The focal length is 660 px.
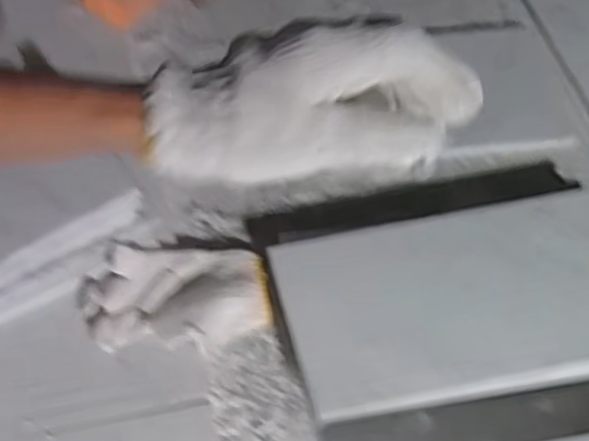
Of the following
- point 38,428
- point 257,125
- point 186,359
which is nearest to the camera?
point 257,125

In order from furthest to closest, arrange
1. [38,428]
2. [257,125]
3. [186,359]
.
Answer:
[186,359]
[38,428]
[257,125]

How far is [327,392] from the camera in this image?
1.756 feet

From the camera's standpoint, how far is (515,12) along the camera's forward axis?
82.7cm

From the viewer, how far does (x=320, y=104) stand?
31.3 centimetres

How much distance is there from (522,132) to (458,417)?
299 millimetres

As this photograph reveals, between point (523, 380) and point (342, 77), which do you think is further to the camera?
point (523, 380)

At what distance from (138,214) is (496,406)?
34.3 centimetres

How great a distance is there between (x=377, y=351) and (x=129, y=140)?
318mm

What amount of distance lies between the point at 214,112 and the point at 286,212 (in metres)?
0.338

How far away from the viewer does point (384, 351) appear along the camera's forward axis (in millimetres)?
557

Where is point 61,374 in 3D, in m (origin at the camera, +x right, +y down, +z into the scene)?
(-0.191, 0.125, 0.507)

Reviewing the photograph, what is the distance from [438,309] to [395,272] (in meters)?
0.046

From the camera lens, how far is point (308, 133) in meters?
0.308

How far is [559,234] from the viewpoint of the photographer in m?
0.619

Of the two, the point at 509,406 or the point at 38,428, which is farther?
the point at 509,406

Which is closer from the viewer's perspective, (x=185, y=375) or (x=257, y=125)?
(x=257, y=125)

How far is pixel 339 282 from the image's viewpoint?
57.5 centimetres

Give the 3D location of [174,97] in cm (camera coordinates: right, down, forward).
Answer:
(-5.8, -5.8, 31.4)

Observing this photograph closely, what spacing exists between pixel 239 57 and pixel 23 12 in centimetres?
49.9

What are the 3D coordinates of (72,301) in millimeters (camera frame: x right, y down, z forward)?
(-194, 70, 548)

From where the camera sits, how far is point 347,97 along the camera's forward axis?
32.2cm

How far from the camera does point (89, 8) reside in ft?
2.369
